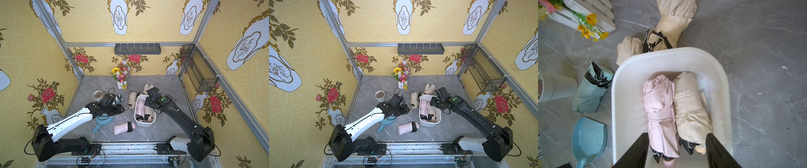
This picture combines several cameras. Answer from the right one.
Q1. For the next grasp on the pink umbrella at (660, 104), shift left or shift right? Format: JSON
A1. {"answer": "left"}

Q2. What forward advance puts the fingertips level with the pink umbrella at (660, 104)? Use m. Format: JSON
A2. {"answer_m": 0.085}

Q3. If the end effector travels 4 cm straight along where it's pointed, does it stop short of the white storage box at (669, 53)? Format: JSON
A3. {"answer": true}

